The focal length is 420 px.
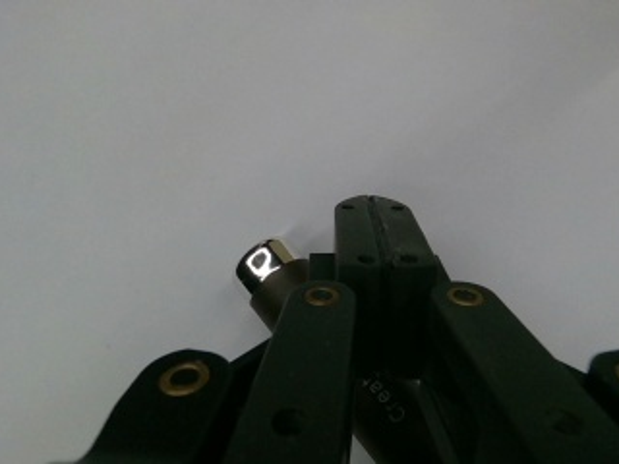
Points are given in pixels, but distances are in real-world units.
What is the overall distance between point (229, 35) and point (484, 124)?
4.20 inches

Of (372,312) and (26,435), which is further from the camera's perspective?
(26,435)

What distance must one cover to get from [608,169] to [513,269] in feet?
0.137

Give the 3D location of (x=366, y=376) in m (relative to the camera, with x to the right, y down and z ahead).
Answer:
(0.012, 0.029, 0.085)

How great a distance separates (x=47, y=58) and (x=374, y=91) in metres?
0.148

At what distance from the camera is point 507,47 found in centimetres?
13.7

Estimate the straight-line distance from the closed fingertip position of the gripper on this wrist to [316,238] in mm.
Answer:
21

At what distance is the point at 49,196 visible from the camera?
0.521 ft

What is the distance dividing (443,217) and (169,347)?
0.290 ft

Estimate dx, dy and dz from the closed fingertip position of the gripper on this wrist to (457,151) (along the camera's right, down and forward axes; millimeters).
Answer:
(28, -32, 14)

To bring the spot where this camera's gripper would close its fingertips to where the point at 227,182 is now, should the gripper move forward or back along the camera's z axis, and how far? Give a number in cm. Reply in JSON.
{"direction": "forward", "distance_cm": 3.0}

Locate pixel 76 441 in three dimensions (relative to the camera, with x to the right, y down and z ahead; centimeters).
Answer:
(-6.4, 5.8, 12.1)

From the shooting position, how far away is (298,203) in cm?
13.3

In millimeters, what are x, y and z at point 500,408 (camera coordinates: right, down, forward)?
(24, 22, 51)

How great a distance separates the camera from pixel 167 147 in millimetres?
155

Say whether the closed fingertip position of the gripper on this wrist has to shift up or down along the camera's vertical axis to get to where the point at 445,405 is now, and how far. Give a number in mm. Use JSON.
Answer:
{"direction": "down", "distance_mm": 22}

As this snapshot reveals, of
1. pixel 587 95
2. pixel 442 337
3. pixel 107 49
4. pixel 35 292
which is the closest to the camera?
pixel 442 337

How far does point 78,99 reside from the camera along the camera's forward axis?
176 millimetres

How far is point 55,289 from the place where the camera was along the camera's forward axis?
14.3cm

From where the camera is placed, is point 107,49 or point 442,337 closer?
point 442,337

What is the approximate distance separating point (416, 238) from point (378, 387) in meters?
0.031

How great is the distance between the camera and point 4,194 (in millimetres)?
165

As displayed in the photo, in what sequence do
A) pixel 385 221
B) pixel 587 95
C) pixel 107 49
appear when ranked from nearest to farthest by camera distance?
pixel 385 221 < pixel 587 95 < pixel 107 49

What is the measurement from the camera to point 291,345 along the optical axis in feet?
0.207

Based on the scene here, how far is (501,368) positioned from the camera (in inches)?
2.22

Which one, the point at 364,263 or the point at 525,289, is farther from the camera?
the point at 525,289

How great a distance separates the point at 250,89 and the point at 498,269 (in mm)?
107
